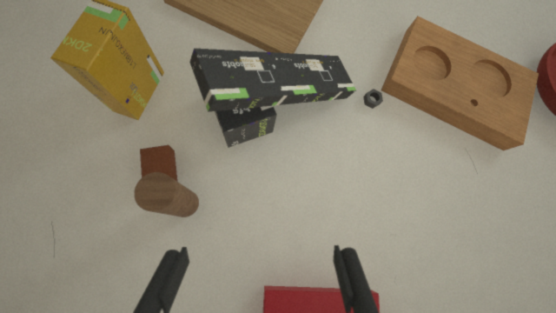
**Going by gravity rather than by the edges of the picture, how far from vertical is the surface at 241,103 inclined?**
1°

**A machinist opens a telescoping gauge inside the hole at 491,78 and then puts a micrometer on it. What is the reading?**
4.5 centimeters

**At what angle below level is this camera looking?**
73°

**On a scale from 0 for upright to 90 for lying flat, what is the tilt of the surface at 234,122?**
90°

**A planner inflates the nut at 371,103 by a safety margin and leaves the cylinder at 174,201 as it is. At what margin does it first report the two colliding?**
18.7 centimeters

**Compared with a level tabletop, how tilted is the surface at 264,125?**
90°

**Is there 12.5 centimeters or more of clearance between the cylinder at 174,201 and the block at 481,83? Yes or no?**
Yes

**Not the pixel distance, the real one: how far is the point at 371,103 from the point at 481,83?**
12.0 centimeters

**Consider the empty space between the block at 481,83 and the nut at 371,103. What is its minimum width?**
0.9 centimeters

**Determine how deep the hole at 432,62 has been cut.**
0.7 centimeters

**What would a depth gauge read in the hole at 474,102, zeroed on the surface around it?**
0.5 centimeters

